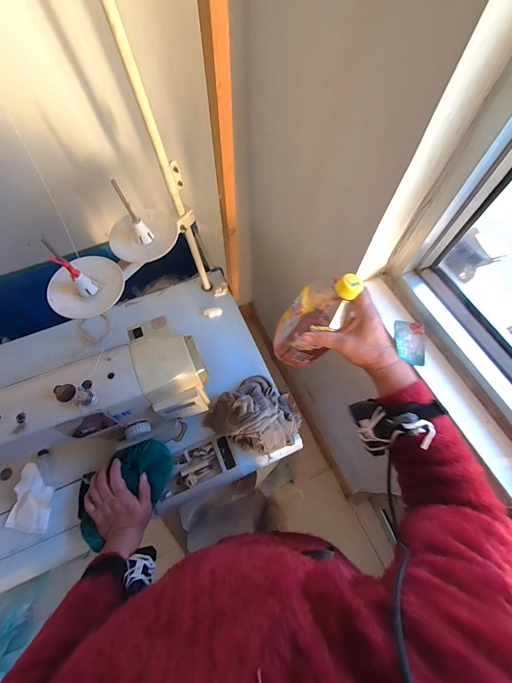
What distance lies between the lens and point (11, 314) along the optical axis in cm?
91.3

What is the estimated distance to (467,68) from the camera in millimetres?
292

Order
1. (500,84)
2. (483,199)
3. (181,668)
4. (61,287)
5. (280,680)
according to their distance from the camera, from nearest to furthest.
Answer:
(280,680) < (181,668) < (500,84) < (483,199) < (61,287)

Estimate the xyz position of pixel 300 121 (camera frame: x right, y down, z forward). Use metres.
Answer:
(0.091, -0.446, 0.571)

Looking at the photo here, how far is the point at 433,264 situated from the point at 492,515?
42.2cm

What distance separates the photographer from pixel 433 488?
32.3 cm

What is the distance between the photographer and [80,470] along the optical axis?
0.639 m

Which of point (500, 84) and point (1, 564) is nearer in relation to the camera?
point (500, 84)

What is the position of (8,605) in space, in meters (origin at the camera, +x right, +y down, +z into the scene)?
(-0.854, 0.911, 0.972)

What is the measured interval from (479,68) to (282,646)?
54.8 cm

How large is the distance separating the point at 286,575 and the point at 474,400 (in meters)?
0.442

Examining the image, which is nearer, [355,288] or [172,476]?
[355,288]

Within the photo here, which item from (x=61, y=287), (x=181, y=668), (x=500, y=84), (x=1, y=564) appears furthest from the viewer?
(x=1, y=564)

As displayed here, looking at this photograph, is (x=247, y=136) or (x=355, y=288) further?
(x=247, y=136)

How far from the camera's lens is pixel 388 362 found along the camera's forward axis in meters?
0.371

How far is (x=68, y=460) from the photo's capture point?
0.625 metres

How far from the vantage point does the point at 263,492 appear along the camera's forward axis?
1.207m

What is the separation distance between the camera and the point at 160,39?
58.4 cm

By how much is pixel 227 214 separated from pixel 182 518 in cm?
121.6

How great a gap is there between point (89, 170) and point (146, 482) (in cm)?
76.7

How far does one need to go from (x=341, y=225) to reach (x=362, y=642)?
591mm

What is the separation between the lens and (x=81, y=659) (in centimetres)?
23.0

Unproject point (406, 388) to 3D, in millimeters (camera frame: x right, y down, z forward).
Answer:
(194, 60, 362)
